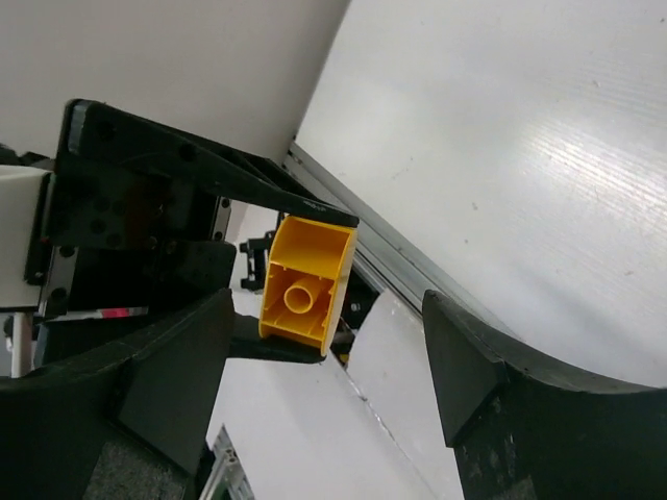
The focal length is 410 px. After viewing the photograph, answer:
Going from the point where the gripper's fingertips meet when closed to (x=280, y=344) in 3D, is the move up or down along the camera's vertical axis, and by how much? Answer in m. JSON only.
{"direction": "down", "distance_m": 0.026}

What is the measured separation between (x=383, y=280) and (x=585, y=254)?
25.3cm

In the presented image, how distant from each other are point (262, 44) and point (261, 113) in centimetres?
11.6

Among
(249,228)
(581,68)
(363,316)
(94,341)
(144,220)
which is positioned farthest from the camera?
(249,228)

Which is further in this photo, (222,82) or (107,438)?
(222,82)

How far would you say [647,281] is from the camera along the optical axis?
1.096 ft

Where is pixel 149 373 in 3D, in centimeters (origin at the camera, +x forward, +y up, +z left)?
(8.7, -2.7, 4.1)

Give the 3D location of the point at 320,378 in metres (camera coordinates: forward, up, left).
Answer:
(0.637, -0.205, 0.035)

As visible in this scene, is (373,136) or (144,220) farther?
(373,136)

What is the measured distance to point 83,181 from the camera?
16.9 centimetres

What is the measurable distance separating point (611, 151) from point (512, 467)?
37.9 cm

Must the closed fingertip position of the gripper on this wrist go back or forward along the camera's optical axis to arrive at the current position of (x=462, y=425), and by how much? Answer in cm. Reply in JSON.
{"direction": "back", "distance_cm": 5.0}

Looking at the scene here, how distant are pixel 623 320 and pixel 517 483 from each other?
0.344 metres

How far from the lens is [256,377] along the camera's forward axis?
777 millimetres

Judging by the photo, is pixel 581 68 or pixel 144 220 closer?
pixel 144 220

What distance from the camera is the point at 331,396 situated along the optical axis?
615 mm

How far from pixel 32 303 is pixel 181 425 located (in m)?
0.119

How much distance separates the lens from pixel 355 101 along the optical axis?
2.054 feet

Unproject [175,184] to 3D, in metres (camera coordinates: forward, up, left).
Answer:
(0.209, 0.032, 0.086)

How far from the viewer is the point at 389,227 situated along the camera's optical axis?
0.556 metres

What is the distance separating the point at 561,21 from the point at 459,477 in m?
0.453

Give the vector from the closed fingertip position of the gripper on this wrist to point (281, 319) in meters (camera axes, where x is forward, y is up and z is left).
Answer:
(0.036, -0.014, 0.022)

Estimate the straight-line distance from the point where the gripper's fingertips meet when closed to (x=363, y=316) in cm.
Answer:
42.9

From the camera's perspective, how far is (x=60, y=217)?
0.165m

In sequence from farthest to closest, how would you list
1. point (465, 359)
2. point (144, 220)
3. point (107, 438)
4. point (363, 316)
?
1. point (363, 316)
2. point (144, 220)
3. point (465, 359)
4. point (107, 438)

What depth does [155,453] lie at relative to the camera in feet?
0.296

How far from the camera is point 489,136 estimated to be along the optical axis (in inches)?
17.84
